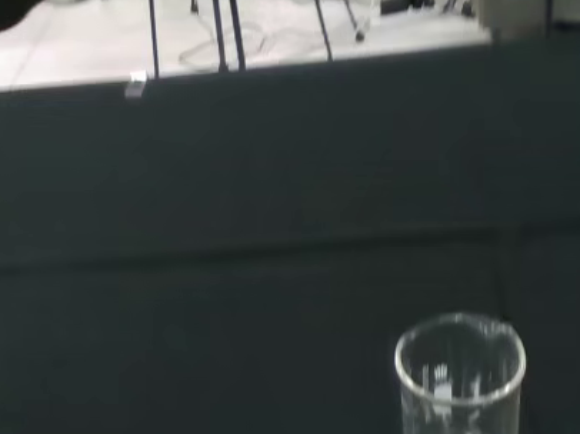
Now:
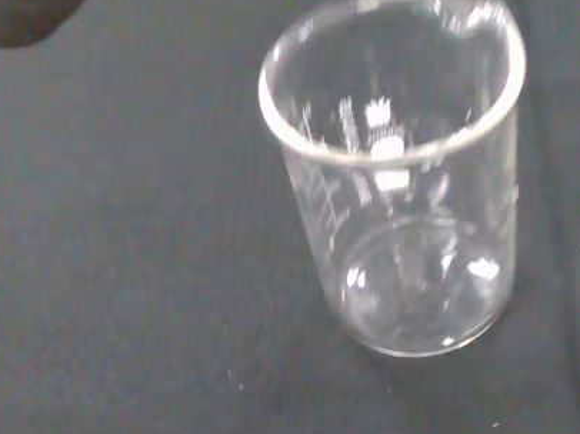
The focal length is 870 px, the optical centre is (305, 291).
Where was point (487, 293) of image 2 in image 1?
out of view
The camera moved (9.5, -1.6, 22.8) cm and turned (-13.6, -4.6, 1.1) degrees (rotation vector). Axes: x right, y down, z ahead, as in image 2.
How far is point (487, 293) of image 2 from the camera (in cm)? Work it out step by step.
In image 1: out of view, so can't triangulate
Depth by eye ≈ 27.0 cm
